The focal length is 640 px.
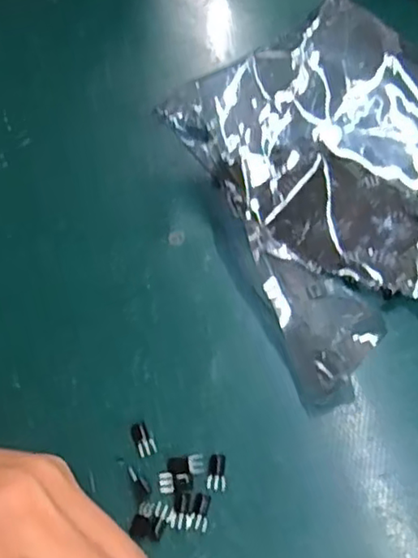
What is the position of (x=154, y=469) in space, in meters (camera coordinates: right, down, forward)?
(-0.020, 0.068, 0.230)

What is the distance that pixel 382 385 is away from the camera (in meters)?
0.251

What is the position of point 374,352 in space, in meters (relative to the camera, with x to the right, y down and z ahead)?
(0.064, 0.028, 0.257)

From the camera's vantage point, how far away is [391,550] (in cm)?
22.0

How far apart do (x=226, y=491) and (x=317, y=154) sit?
0.149 m

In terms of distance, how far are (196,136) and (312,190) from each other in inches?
2.33

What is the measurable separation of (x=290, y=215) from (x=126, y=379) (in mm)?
102

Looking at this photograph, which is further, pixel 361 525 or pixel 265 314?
pixel 265 314

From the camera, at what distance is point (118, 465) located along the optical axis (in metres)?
0.231

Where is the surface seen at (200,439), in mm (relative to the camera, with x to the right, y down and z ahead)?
(-4, 59, 237)

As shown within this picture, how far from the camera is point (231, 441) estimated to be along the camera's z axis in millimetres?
238

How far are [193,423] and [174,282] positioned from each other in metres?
0.064

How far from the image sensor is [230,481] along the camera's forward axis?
0.230 m

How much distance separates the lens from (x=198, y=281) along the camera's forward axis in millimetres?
278

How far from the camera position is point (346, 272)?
0.269 meters

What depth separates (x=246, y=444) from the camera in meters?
0.238

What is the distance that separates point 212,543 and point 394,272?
0.428 ft

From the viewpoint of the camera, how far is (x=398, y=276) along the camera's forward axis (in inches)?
10.67

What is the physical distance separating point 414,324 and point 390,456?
0.181 feet
